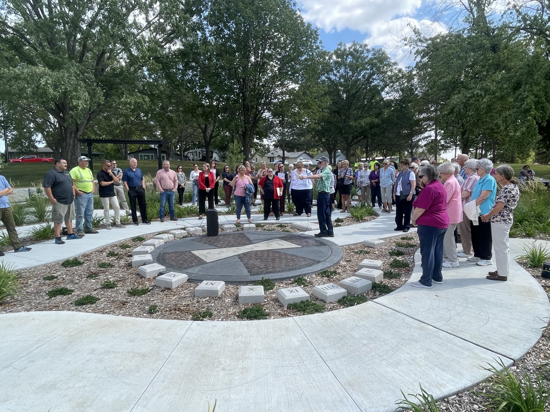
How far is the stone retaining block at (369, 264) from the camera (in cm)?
509.8
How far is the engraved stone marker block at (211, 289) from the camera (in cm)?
424.2
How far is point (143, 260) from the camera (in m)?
5.566
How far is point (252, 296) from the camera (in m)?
4.051
